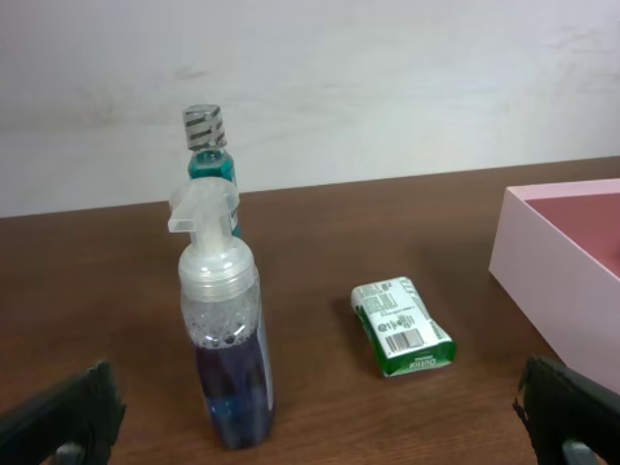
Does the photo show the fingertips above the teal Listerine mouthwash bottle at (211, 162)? No.
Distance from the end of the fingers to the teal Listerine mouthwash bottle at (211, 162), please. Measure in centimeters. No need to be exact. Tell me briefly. 28 centimetres away.
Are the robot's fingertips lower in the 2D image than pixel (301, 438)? No.
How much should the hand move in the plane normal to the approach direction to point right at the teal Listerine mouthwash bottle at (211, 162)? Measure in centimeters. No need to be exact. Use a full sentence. The gripper should go 9 centimetres to the left and 3 centimetres down.
